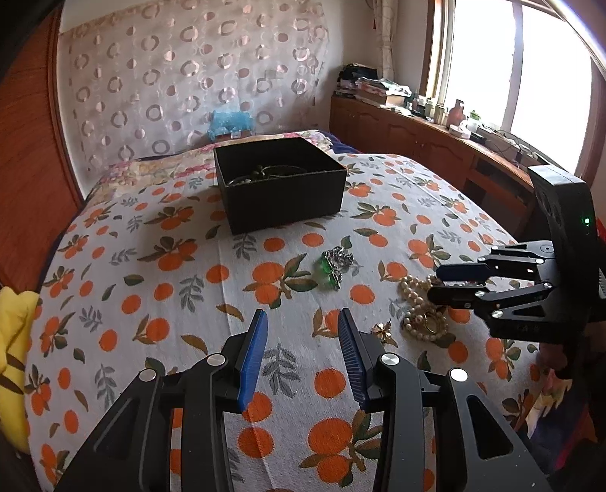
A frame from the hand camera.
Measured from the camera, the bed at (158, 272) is 0.190 metres away.
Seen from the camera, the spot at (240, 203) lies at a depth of 0.210 metres.
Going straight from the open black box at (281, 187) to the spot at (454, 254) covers 0.210 metres.
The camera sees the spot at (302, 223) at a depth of 0.255 metres.
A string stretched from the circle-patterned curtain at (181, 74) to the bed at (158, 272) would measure 1.958 metres.
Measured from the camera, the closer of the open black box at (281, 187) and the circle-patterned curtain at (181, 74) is the open black box.
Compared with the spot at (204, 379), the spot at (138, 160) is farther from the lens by 0.989 metres.
